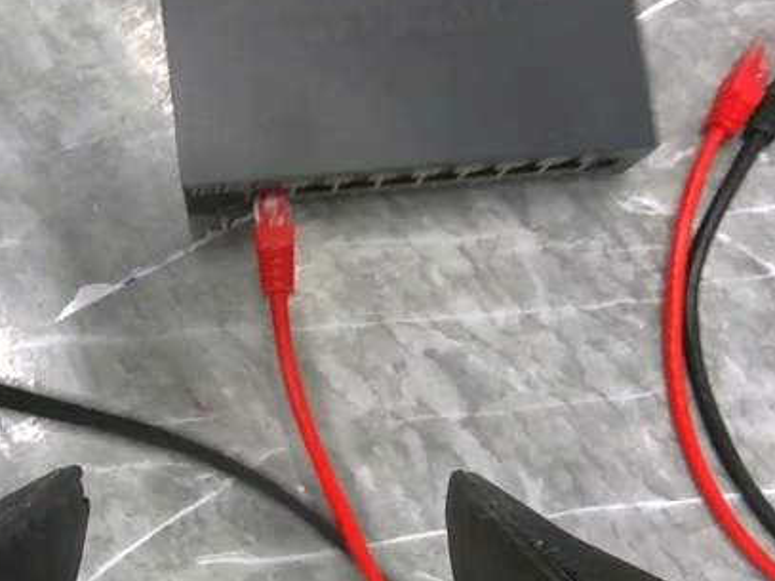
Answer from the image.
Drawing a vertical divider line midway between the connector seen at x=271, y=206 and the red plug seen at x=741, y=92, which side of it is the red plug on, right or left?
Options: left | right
right
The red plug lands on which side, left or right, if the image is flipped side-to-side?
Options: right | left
left
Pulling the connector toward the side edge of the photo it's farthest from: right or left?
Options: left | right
right
